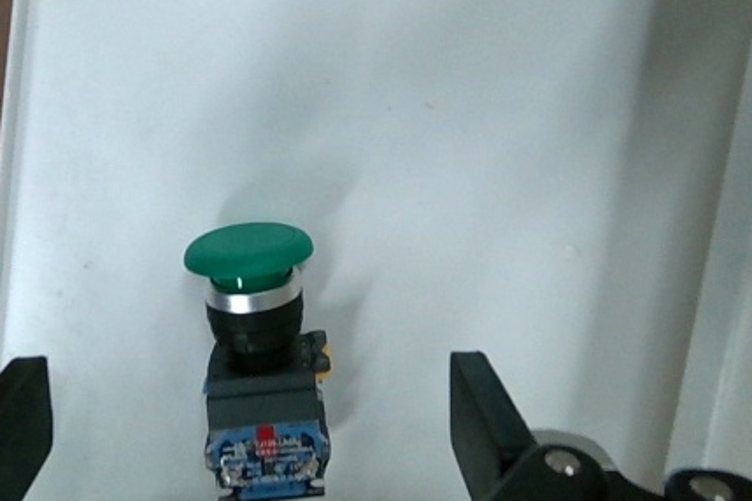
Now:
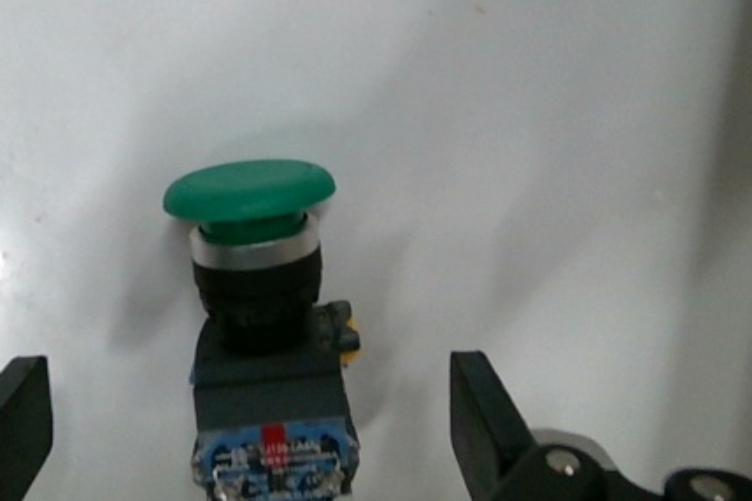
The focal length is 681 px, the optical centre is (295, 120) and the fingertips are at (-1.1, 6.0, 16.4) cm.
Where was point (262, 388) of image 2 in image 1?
[257, 398]
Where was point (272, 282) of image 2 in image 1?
[265, 321]
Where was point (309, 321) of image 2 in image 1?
[293, 347]
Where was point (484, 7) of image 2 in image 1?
[432, 103]
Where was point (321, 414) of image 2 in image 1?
[302, 418]
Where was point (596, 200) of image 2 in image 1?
[521, 252]
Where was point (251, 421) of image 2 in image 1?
[249, 423]
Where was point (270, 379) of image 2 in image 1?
[262, 393]
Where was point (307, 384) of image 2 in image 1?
[291, 396]
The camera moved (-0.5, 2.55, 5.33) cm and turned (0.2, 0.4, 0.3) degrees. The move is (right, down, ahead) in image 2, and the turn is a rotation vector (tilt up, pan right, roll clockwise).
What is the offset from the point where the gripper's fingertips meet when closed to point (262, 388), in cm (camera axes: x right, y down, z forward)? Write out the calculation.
In image 1: (257, 398)
Lens distortion: small, but the point shifts too little to triangulate reliably
Estimated depth: about 15.2 cm
Right of the camera = (x - centre x) * depth / focal length = (262 - 295) * 15.2 / 681 = -0.7 cm
Down from the camera = (y - centre y) * depth / focal length = (388 - 120) * 15.2 / 681 = 6.0 cm
From the fingertips = (right, down, depth) - fingertips = (-0.7, 6.0, 15.2) - (-1.1, 6.0, 16.4) = (0.4, 0.0, -1.2) cm
Is that point where the fingertips would close? yes
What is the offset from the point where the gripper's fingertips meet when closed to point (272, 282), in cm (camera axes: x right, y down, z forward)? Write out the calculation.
In image 1: (265, 321)
Lens distortion: small
Corrected for the turn = (265, 321) rotated by (-0.2, -0.4, -0.3) degrees = (261, 324)
Shift in y = 324 - 282 = 42 px
Pixels from centre = 324 - 120 = 204 px
Depth = (focal length * move down - pixels from centre * move ahead) / shift = (681 * 2.55 - 204 * 5.33) / 42 = (1736.55 - 1087.32) / 42 = 649.23 / 42 = 15.5 cm
Right of the camera = (x - centre x) * depth / focal length = (272 - 295) * 15.5 / 681 = -0.5 cm
Down from the camera = (y - centre y) * depth / focal length = (282 - 120) * 15.5 / 681 = 3.7 cm
From the fingertips = (right, down, depth) - fingertips = (-0.5, 3.7, 15.5) - (-1.1, 6.0, 16.4) = (0.6, -2.3, -0.9) cm
Is that point where the fingertips would close? no
